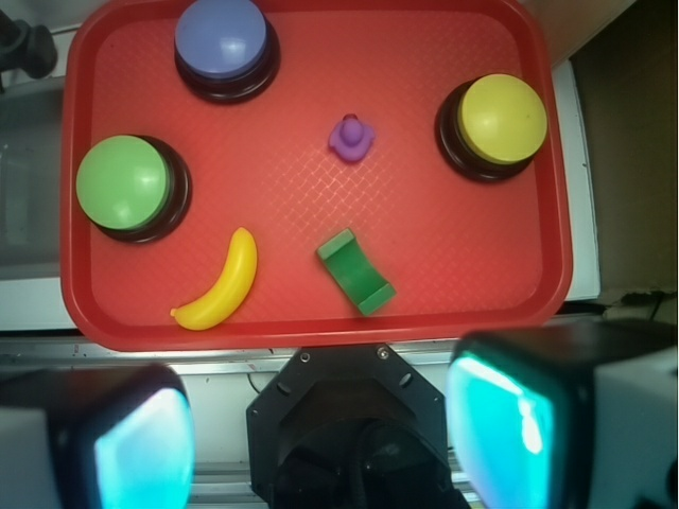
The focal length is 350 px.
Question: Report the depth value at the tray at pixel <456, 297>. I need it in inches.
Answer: 11.3 in.

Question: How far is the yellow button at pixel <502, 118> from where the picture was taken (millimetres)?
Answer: 255 mm.

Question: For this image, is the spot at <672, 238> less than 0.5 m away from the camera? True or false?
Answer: True.

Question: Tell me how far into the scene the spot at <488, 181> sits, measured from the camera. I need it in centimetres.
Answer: 29.3 cm.

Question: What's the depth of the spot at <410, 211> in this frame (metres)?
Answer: 0.290 m.

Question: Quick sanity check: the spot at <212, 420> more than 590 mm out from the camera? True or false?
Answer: False.

